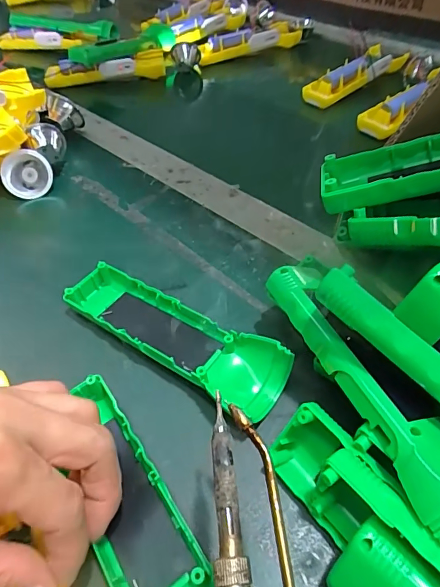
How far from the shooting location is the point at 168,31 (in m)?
0.64

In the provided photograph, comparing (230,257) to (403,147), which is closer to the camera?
(403,147)

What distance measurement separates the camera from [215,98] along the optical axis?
65.9cm

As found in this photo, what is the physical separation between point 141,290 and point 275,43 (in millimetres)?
522

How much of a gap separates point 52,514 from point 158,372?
0.12 meters

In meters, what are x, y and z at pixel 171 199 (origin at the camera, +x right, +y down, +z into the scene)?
(-0.047, -0.091, 0.400)

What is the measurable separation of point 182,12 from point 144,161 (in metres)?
0.42

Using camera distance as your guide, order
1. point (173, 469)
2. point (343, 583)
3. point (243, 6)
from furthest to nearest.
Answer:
1. point (243, 6)
2. point (173, 469)
3. point (343, 583)

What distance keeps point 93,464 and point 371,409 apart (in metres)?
0.13

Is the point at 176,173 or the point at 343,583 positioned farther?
the point at 176,173

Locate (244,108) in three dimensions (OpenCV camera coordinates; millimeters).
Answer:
(41, -303, 681)

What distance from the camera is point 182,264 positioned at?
0.34 metres

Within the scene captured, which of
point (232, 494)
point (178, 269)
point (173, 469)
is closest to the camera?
point (232, 494)

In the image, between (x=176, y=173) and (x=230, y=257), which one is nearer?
(x=230, y=257)

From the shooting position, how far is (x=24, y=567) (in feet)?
0.55

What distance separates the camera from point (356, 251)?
0.864 feet

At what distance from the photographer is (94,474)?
186 millimetres

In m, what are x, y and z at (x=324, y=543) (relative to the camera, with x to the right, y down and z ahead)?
(0.053, 0.125, 0.208)

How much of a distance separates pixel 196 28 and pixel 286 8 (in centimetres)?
24.0

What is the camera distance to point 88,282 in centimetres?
31.5

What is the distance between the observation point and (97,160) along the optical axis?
44.5 cm

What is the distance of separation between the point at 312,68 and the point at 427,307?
2.017 feet

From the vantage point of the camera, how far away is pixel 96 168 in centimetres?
43.5
